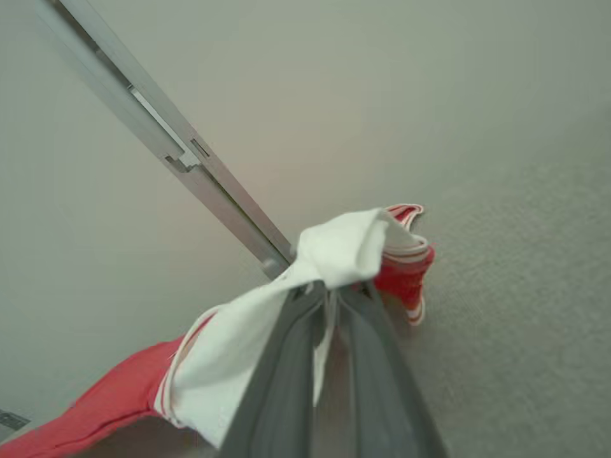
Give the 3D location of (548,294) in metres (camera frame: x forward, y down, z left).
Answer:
(0.193, 0.043, -0.157)

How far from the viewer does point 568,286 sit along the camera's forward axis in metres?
0.190

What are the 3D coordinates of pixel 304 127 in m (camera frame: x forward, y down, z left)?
(0.481, -0.155, 0.001)

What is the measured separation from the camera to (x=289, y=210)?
1.816 ft

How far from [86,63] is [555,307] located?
1.951 ft

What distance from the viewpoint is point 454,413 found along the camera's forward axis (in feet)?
0.566

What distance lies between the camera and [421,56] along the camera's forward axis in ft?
1.412

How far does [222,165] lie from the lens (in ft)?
1.680

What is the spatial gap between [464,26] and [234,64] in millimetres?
319

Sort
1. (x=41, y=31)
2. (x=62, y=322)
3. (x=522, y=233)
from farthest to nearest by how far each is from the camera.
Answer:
(x=62, y=322) > (x=41, y=31) > (x=522, y=233)

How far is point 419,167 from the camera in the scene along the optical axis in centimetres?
51.4

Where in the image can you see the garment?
(338,247)

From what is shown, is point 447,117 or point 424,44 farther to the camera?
point 447,117

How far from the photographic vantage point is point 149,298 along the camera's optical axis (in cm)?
64.5

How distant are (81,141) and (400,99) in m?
0.488

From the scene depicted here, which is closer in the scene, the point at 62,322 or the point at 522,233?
the point at 522,233

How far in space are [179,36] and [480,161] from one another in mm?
492

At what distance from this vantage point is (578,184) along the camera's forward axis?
9.93 inches
